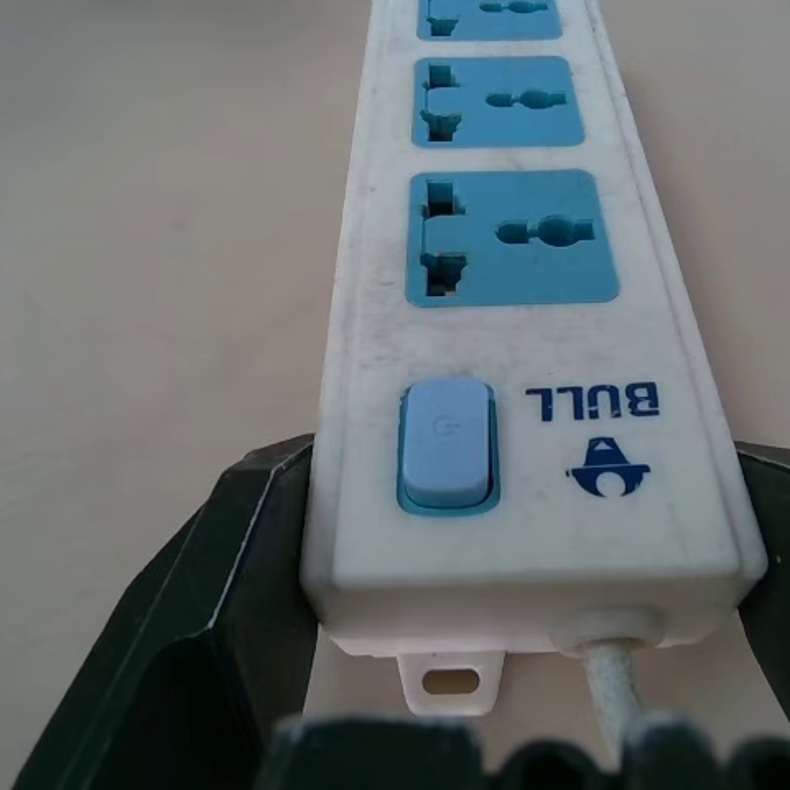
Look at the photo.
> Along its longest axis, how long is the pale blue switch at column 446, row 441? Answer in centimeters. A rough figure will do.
2cm.
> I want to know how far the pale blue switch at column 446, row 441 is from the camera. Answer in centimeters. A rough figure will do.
8cm.
